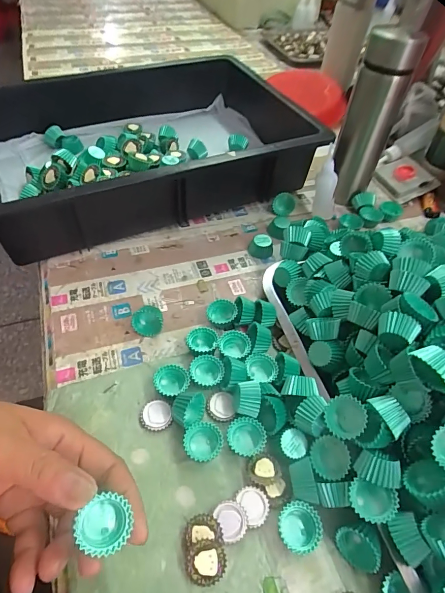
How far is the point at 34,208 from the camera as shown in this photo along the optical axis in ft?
1.206

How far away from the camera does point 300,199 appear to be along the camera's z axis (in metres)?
0.561

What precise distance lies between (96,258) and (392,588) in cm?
42.1

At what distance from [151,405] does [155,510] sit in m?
0.082

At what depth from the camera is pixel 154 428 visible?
0.320 m

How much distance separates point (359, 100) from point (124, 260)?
35.6 centimetres

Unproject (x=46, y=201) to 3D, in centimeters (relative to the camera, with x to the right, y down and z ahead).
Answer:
(-17.6, -9.4, 36.8)

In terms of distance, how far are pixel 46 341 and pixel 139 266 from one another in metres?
0.135

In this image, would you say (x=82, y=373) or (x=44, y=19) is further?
(x=44, y=19)

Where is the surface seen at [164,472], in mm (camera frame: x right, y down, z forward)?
(-48, 144, 301)

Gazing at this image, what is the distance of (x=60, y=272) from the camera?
0.436 m

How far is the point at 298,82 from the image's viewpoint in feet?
2.403

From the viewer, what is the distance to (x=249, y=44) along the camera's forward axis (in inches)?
43.38

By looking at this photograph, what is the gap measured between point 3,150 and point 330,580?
670 millimetres

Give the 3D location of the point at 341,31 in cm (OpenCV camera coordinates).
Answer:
(23.0, -51.1, 71.2)

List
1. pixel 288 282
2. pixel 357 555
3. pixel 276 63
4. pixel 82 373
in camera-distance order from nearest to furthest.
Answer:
pixel 357 555 → pixel 82 373 → pixel 288 282 → pixel 276 63

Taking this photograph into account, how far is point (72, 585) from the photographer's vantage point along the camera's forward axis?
252 mm

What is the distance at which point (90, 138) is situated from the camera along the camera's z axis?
62.6 centimetres

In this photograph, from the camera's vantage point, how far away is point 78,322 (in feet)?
1.280

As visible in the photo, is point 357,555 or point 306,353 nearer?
point 357,555

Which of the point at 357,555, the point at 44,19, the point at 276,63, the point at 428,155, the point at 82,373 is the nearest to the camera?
the point at 357,555

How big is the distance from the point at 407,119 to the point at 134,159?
45.6 cm

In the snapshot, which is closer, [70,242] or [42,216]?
[42,216]
